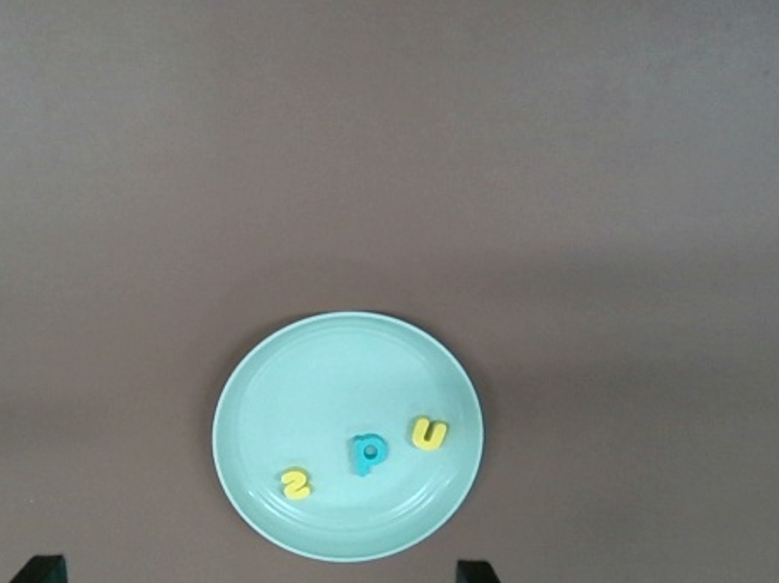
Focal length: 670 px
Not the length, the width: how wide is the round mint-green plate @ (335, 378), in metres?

Around 0.198 metres across.

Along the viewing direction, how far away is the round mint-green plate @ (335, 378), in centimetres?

49.5 centimetres or so.

